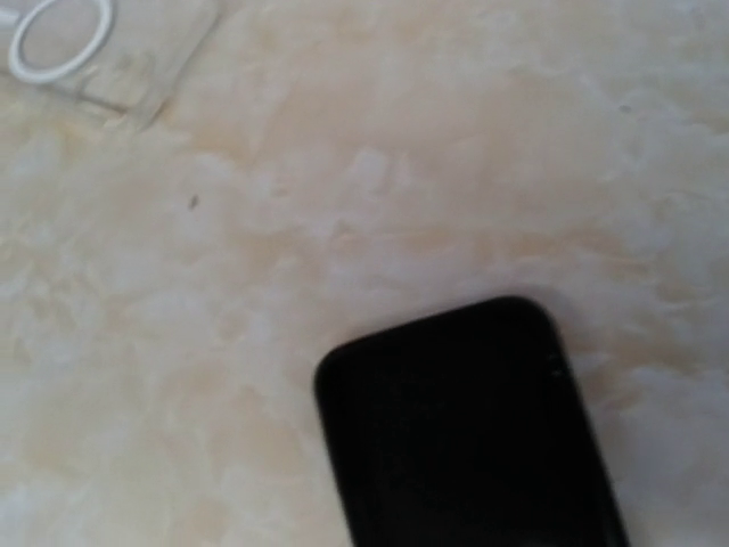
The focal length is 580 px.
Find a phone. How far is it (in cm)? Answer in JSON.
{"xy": [461, 443], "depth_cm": 16.5}
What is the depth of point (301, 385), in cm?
18.3
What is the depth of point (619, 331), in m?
0.18
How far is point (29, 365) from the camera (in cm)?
19.5
